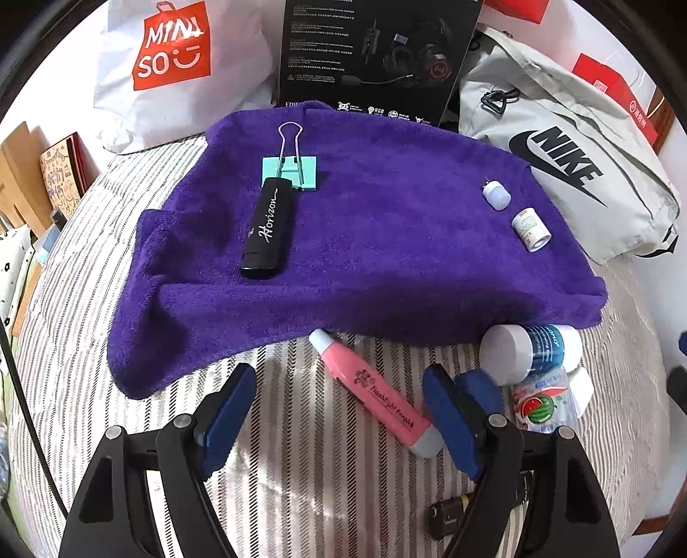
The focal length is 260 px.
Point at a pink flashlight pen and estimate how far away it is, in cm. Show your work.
Pixel: (374, 391)
Opposite edges: (363, 405), (386, 381)
Apparent size = √((386 − 363)² + (405 − 381)²) = 33 px
Actual size ≈ 1.6 cm
Depth = focal length × actual size ÷ apparent size = 260 × 1.6 ÷ 33 = 12.6 cm
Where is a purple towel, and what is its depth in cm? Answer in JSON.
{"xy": [387, 240], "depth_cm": 17.4}
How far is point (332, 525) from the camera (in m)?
0.092
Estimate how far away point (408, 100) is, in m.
0.250
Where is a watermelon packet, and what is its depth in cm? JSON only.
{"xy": [541, 404], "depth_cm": 10.8}
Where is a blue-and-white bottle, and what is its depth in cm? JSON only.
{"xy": [533, 352], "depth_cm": 11.3}
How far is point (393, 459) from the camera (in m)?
0.113
